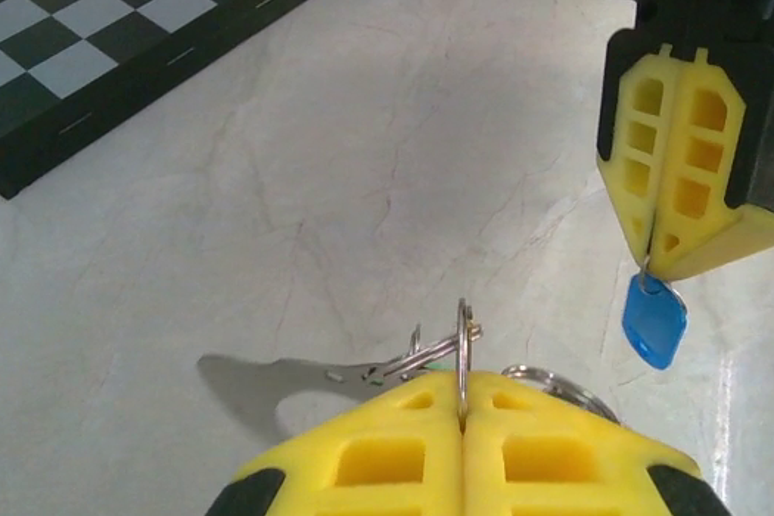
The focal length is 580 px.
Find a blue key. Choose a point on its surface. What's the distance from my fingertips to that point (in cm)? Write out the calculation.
Where the fingertips would meet: at (464, 406), depth ≈ 9.3 cm
Blue key: at (653, 322), depth ≈ 17.0 cm
Forward = object depth − fingertip depth = 17.0 − 9.3 = 7.7 cm
Right of the fingertips ≈ 5.6 cm
Down from the fingertips ≈ 0.4 cm
Distance = √(forward² + right² + down²) = √(7.7² + 5.6² + 0.4²) = 9.5 cm
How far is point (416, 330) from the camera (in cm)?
30.7
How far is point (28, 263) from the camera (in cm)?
32.8
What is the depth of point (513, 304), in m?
0.320
